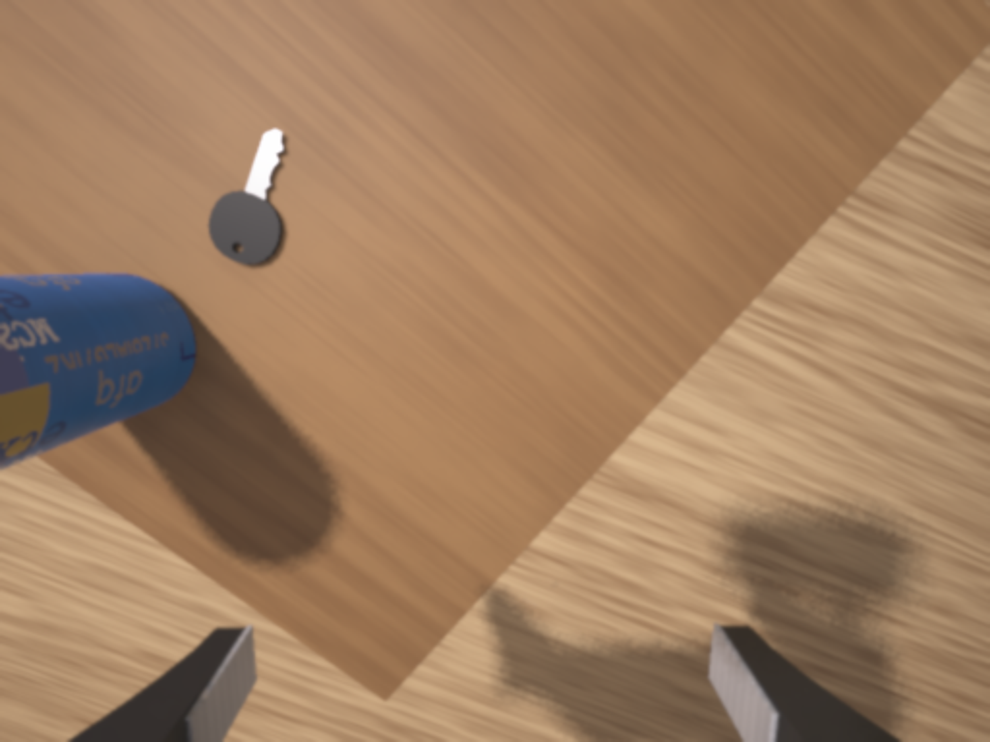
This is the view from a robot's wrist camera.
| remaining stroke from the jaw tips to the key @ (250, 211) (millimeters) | 110 |
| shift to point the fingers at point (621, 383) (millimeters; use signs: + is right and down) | +55, -35 |
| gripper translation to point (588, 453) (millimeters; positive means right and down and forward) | +42, -6, +111 |
